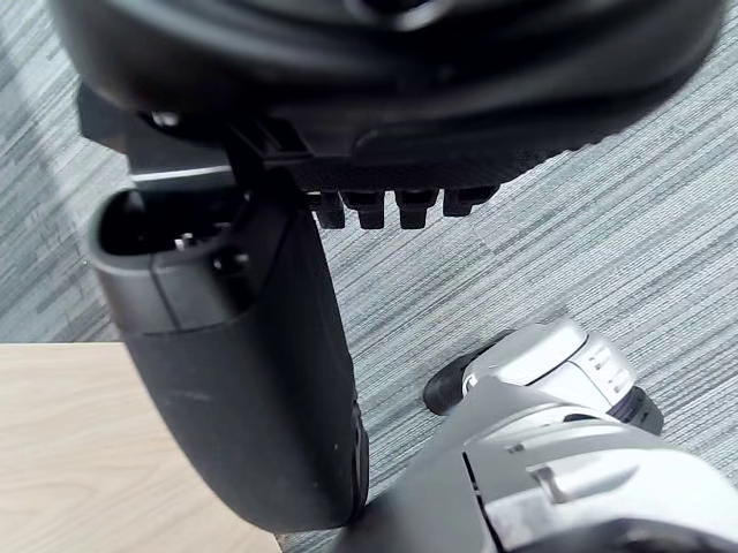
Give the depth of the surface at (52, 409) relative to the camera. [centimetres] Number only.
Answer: 40.2
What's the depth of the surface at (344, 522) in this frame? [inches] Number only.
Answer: 3.1
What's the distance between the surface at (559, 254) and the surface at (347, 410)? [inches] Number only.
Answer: 22.0
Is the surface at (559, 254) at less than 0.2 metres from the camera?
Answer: No.
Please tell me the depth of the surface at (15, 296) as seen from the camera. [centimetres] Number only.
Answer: 84.8
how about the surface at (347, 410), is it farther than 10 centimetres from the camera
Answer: No.
